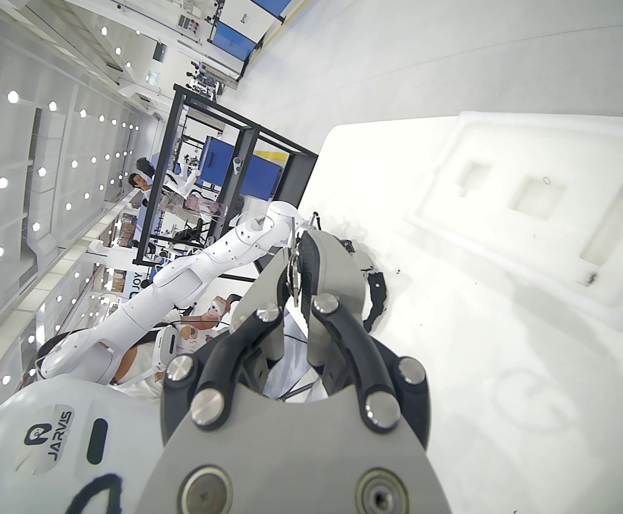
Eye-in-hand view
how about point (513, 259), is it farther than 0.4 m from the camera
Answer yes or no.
no
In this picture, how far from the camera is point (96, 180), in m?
5.277 m
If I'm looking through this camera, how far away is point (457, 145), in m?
0.371 m
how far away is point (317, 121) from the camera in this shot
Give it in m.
2.005 m
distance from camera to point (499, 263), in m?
0.292 m
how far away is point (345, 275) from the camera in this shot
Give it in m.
0.100 m
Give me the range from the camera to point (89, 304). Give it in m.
5.047 m
